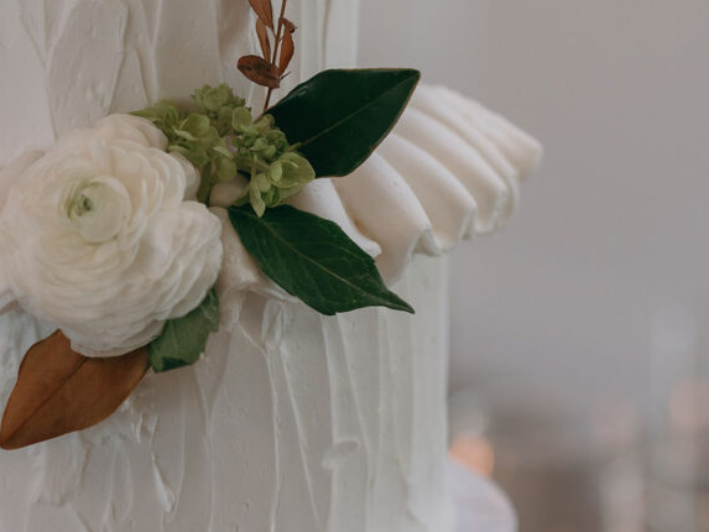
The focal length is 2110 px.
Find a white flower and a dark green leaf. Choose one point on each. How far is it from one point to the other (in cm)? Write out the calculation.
White flower: pixel (109, 236), depth ≈ 59.8 cm
Dark green leaf: pixel (313, 260), depth ≈ 62.1 cm
Offset across the image ≈ 5.9 cm
Depth offset = 62.1 - 59.8 = 2.3 cm
Straight-line distance = sqrt(offset across the image^2 + depth offset^2) = sqrt(5.9^2 + 2.3^2) = 6.3 cm
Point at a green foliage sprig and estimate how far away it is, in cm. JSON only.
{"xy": [233, 147], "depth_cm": 64.3}
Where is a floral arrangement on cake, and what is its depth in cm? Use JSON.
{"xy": [191, 198], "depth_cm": 62.5}
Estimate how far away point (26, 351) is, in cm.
63.7
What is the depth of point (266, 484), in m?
0.66
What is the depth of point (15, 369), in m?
0.64
